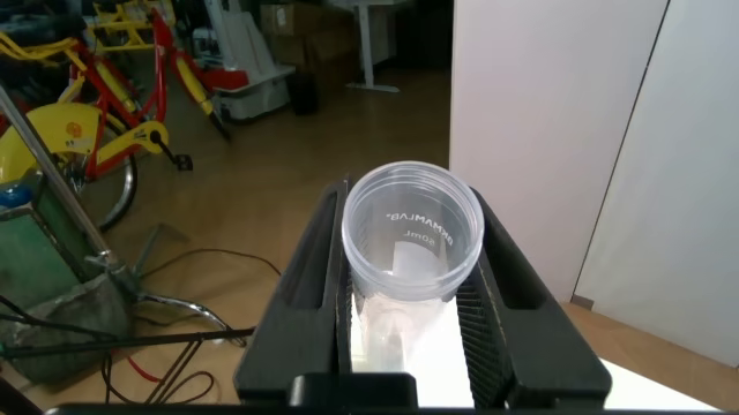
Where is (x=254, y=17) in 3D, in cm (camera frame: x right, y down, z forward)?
(-89.1, -155.3, 305.2)

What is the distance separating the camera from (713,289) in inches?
34.41

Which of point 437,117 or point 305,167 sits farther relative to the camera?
point 437,117

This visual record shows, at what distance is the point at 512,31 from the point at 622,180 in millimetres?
425

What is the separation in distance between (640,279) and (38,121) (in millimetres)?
2259

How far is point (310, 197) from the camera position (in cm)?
192.7

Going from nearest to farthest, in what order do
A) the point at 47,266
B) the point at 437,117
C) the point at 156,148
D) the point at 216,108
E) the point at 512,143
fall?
1. the point at 512,143
2. the point at 47,266
3. the point at 156,148
4. the point at 437,117
5. the point at 216,108

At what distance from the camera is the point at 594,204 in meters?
0.905

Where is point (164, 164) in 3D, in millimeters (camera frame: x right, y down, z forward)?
(-1320, -281, 2473)

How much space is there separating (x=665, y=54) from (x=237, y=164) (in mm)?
2137

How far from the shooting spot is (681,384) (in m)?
0.922

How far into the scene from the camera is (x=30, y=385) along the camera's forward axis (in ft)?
3.938

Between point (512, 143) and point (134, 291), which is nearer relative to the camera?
point (512, 143)

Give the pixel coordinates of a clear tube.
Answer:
(412,217)

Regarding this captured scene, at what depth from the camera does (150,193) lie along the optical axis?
2178 millimetres

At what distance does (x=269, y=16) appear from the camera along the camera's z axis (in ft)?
9.918

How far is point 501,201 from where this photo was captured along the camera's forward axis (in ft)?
3.186

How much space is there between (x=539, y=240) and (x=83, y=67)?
7.054 feet
